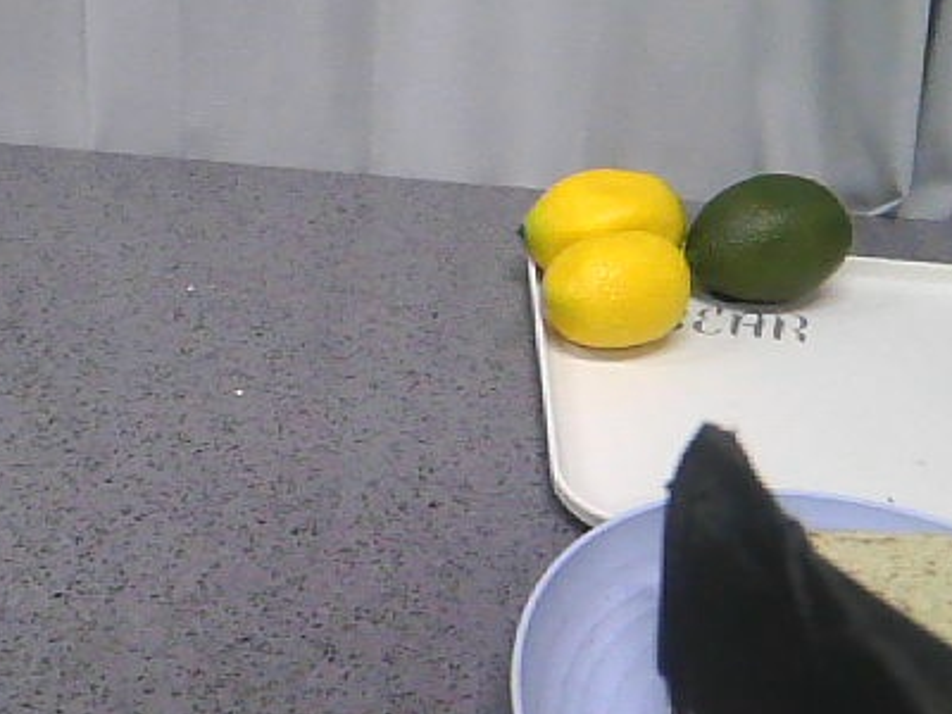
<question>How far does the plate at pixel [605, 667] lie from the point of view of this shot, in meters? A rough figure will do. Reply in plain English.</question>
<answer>The range from the camera to the plate at pixel [605, 667] is 0.38 meters.</answer>
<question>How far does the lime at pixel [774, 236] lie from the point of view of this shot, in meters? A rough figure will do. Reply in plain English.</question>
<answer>The range from the camera to the lime at pixel [774, 236] is 0.59 meters.</answer>
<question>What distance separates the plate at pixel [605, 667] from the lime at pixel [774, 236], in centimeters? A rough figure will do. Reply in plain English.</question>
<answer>Going straight from the plate at pixel [605, 667] to the lime at pixel [774, 236] covers 29 centimeters.</answer>
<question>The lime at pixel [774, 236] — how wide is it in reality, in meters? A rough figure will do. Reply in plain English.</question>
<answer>Measured across, the lime at pixel [774, 236] comes to 0.08 meters.</answer>
